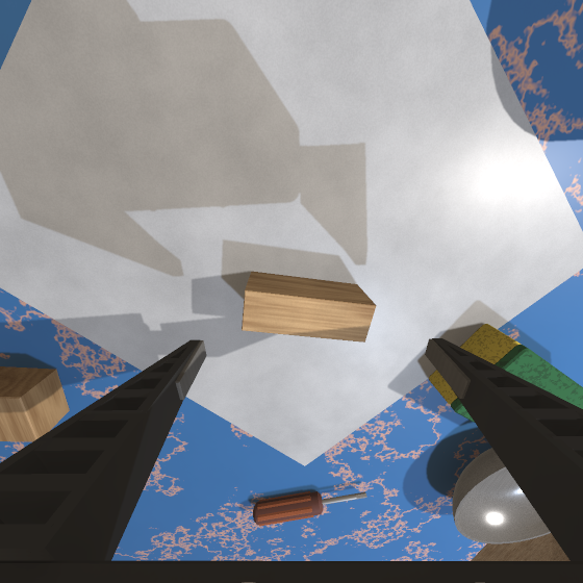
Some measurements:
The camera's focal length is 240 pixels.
The remaining forward travel before the fingers are even with the block at (x=29, y=403) is 15 millimeters.
The horizontal and vertical correction to target the bowl at (x=493, y=504) is 197 millimeters to the right and 230 millimeters down.
Relative to the gripper's fingertips, the block at (x=306, y=307) is positioned 4 millimeters to the left, 13 millimeters up and 15 millimeters forward.
Between the spot at (x=134, y=295) and the screwdriver at (x=295, y=507), the closer to the fingers is the spot at (x=134, y=295).
